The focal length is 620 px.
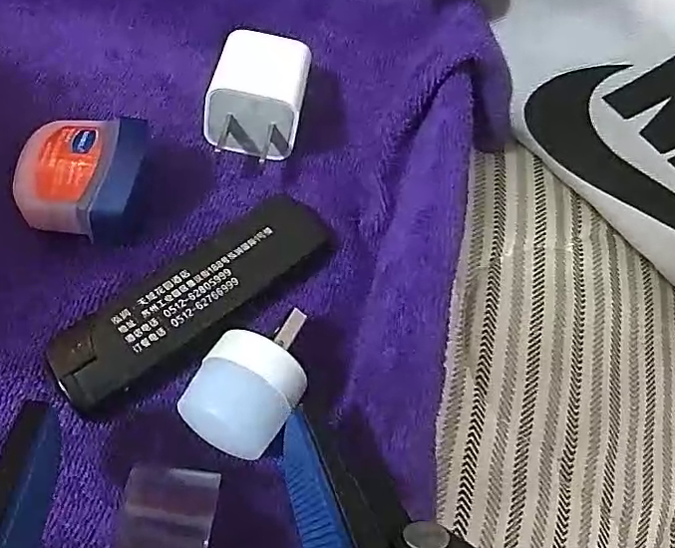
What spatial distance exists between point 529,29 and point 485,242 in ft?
0.224

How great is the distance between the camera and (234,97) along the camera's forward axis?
0.166m

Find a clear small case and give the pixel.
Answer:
(168, 527)

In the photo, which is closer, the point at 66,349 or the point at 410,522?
the point at 410,522

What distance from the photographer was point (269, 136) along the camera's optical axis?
0.577 feet

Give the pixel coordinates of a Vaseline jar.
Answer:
[81,176]

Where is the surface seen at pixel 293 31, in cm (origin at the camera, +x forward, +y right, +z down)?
(19.3, -1.2, -8.0)

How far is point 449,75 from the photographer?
0.173 meters

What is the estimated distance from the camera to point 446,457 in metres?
0.157

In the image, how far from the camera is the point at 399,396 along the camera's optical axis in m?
0.126

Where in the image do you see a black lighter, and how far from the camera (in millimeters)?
(194, 303), 145 millimeters

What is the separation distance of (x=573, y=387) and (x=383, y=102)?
0.105m

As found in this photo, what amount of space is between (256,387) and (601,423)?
11.1 centimetres

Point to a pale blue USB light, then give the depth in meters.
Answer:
(245, 393), 0.127 meters

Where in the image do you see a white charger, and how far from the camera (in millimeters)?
[256,93], 165 millimeters

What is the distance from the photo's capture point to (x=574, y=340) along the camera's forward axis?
0.184 metres

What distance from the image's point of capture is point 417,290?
141 millimetres

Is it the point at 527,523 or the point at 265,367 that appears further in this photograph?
the point at 527,523

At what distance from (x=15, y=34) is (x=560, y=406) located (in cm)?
22.4

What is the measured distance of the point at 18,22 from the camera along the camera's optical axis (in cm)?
19.4

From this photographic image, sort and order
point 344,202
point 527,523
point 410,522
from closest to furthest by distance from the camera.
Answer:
point 410,522 < point 527,523 < point 344,202

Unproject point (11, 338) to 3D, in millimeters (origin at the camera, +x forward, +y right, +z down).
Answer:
(139, -82, 17)
